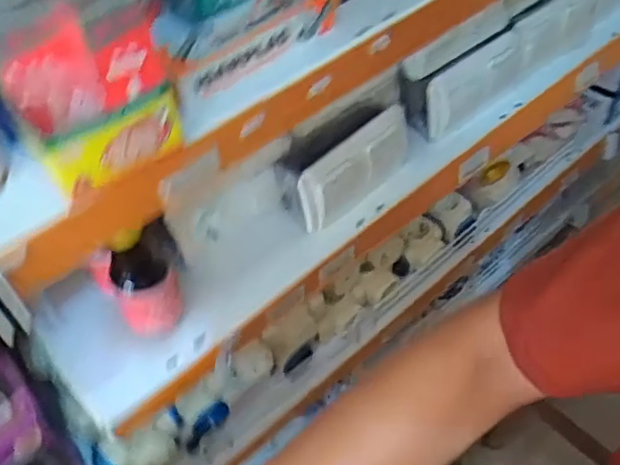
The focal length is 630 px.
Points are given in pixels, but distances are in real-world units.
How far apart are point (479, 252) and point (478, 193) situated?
0.331 ft

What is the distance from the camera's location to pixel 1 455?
1.966 ft

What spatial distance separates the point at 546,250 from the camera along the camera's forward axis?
4.285 feet

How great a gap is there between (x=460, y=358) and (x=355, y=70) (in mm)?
244

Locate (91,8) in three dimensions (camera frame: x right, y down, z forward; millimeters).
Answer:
(-112, -115, 323)

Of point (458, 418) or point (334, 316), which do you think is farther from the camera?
point (334, 316)

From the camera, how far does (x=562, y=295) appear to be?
1.141ft

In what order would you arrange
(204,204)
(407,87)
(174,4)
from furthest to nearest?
(407,87), (204,204), (174,4)

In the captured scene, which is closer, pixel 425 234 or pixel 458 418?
pixel 458 418

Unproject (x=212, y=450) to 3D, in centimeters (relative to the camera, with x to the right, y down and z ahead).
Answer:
(-12.0, 27.0, 77.3)

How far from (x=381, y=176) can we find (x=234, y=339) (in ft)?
0.821

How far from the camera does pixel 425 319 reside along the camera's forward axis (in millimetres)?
1038

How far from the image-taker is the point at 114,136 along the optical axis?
36.0 cm

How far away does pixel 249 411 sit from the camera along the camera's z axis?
2.557 feet

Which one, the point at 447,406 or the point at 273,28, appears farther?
the point at 273,28

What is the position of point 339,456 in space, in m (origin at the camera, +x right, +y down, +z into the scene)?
(0.017, 0.134, 0.372)

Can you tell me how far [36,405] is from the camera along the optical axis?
60.1 cm

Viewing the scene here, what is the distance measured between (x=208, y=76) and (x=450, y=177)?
39.2 centimetres

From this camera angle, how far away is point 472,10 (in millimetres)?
570

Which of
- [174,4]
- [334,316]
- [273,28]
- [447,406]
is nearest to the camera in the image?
[447,406]

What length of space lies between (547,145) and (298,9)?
2.317 feet

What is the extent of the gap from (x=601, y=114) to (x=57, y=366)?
0.993m

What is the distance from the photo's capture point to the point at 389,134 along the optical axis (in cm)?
67.5
